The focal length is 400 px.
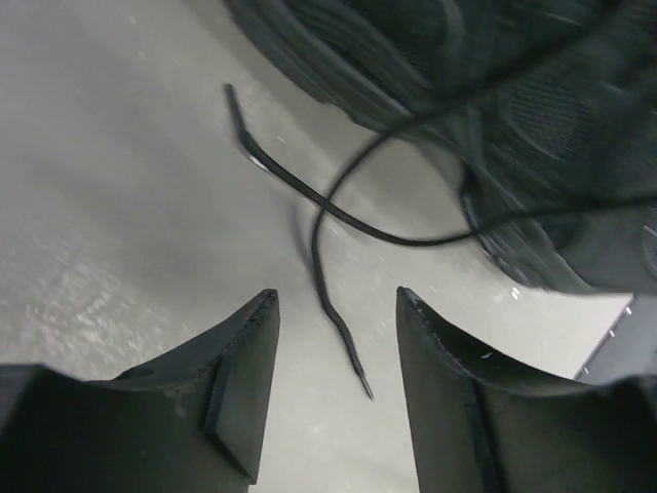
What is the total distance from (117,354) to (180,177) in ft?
0.241

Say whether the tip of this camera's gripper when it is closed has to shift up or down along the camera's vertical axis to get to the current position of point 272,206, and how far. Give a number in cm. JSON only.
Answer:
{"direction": "up", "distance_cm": 3.6}

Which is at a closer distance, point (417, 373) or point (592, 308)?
point (417, 373)

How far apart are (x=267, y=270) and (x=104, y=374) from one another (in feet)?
0.245

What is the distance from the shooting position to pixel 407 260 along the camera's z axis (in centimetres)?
20.1

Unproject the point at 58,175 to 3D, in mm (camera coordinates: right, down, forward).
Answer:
(-92, -24, 132)

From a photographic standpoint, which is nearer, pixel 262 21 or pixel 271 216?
pixel 262 21

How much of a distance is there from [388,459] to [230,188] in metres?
0.183

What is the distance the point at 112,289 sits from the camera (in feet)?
0.486

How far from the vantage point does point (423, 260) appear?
20.6 centimetres

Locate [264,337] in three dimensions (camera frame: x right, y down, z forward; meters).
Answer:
(-0.021, 0.027, 0.119)

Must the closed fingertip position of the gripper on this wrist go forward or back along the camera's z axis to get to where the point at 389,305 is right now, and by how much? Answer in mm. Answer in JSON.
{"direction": "forward", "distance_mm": 56}

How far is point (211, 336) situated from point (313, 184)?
0.091 metres

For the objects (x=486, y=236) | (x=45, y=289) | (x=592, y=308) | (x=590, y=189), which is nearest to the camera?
(x=590, y=189)

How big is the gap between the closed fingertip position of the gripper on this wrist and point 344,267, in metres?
0.039

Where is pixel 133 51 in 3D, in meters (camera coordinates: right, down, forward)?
(-0.066, -0.065, 0.131)

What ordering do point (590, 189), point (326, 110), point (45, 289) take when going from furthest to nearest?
point (326, 110) > point (45, 289) > point (590, 189)

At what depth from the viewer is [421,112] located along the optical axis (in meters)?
0.128

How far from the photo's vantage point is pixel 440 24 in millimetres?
100

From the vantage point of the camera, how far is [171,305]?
6.26 inches

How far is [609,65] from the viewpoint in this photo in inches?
3.71

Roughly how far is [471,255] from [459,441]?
6.30 inches

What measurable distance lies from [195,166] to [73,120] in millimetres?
40

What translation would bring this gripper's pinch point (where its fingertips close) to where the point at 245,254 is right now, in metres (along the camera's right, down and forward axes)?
(-0.037, -0.016, 0.017)

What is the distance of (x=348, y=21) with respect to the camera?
111 mm

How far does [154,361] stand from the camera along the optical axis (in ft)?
0.266

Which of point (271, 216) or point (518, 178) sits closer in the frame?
point (518, 178)
